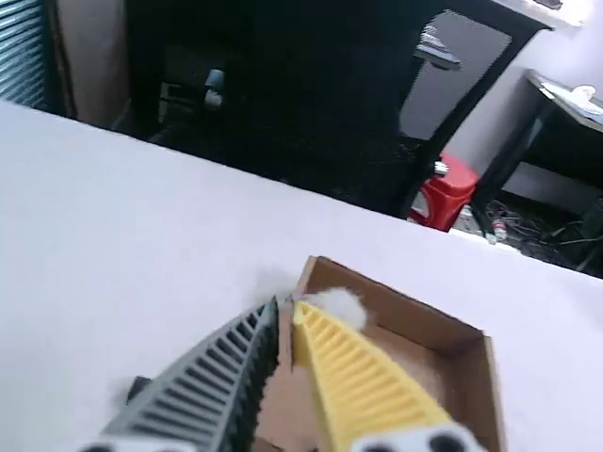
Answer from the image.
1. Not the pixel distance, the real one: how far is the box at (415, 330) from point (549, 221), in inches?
92.1 in
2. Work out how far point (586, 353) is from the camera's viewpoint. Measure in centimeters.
46.1 cm
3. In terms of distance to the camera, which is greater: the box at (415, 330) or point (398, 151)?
point (398, 151)
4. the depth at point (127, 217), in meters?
0.394 m
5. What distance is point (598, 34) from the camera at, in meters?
1.868 m
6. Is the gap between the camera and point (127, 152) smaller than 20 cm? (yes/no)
no
